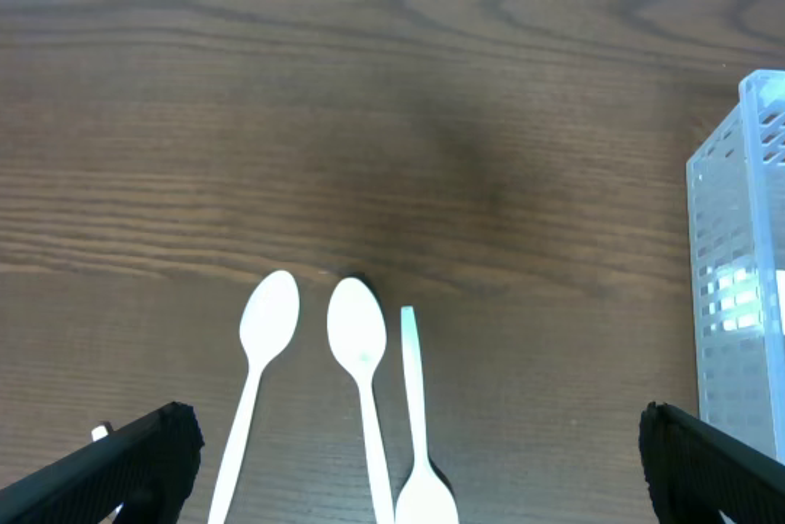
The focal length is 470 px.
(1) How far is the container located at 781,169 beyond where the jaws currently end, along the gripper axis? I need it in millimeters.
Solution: about 270mm
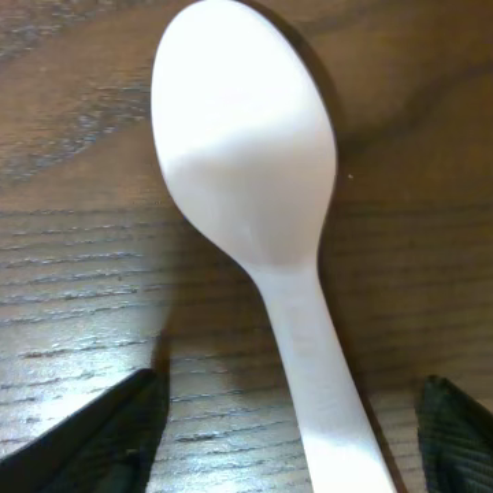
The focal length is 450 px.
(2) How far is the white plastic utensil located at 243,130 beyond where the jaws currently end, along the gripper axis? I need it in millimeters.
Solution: about 14mm
